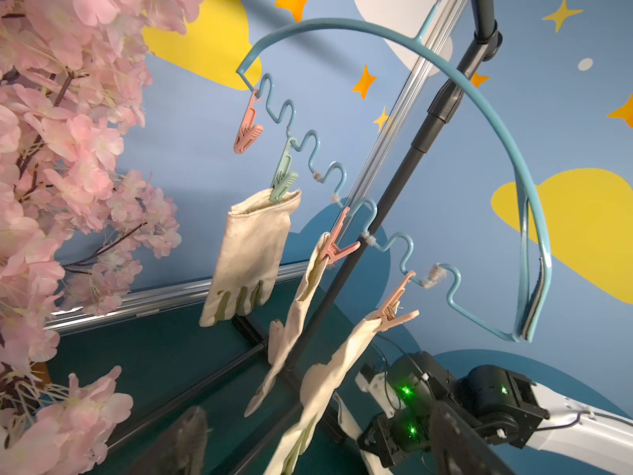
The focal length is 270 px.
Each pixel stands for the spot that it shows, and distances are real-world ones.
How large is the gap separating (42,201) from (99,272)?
18.5 cm

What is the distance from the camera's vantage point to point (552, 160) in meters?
0.59

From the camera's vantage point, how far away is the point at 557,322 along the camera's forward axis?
60.2 centimetres

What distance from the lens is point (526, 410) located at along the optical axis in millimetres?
293

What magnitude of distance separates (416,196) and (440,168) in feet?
0.31

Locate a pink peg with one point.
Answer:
[247, 135]

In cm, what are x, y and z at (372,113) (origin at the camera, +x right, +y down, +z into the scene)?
(15.1, -31.0, 74.5)

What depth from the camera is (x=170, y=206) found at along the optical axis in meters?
0.45

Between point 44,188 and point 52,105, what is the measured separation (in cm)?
6.2

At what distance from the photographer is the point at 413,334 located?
826mm

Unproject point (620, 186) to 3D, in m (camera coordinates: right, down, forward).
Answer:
(0.602, -0.095, 0.530)

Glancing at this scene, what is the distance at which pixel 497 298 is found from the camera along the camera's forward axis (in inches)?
26.61

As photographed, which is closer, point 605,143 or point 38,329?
point 38,329

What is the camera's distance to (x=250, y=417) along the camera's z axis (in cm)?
51.6

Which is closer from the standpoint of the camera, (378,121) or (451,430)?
(451,430)

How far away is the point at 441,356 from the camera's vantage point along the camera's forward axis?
77.5 centimetres

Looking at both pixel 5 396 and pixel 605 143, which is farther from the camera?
pixel 605 143

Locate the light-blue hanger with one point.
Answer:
(534, 263)

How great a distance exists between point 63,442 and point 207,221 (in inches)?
17.43
